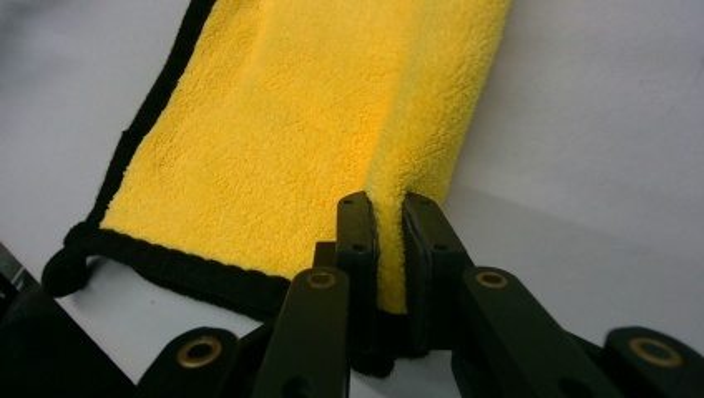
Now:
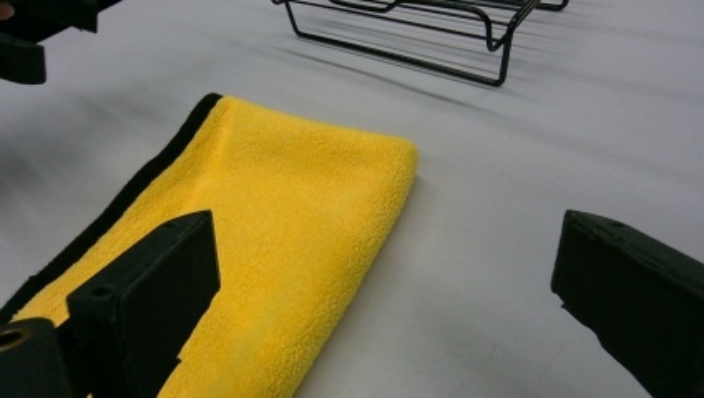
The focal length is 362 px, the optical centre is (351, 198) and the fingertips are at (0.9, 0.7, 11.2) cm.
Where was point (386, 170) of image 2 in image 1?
out of view
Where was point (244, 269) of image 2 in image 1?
[364, 60]
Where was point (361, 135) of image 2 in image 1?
out of view
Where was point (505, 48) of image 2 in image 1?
out of view
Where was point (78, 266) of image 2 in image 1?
[168, 112]
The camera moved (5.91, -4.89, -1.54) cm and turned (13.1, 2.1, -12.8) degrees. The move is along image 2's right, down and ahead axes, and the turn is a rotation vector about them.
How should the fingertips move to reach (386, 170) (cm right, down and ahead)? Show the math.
Same point in image 1: out of view, so can't triangulate
Estimated depth ≈ 17.9 cm
Right of the camera = (x - centre x) × depth / focal length = (386 - 351) × 17.9 / 362 = 1.7 cm
Down from the camera = (y - centre y) × depth / focal length = (170 - 198) × 17.9 / 362 = -1.4 cm
Offset = (right, down, depth) - fingertips = (1.7, -1.4, 17.9) - (0.9, 0.7, 11.2) = (0.8, -2.1, 6.7) cm
Is that point where the fingertips would close? no
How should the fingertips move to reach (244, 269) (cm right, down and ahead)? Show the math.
Same point in image 1: (364, 60)
Lens distortion: small
Without the rotation = (364, 60) rotated by (-13.1, -2.1, 12.8) degrees = (370, 153)
Shift in x = 370 - 244 = 126 px
Pixels from centre = 370 - 351 = 19 px
Depth = (focal length × move right - pixels from centre × move ahead) / shift = (362 × 5.91 - 19 × (-1.54)) / 126 = (2139.42 - (-29.26)) / 126 = 2168.68 / 126 = 17.2 cm
Right of the camera = (x - centre x) × depth / focal length = (244 - 351) × 17.2 / 362 = -5.1 cm
Down from the camera = (y - centre y) × depth / focal length = (269 - 198) × 17.2 / 362 = 3.4 cm
Offset = (right, down, depth) - fingertips = (-5.1, 3.4, 17.2) - (0.9, 0.7, 11.2) = (-6.0, 2.7, 6.0) cm
Is that point where the fingertips would close? no
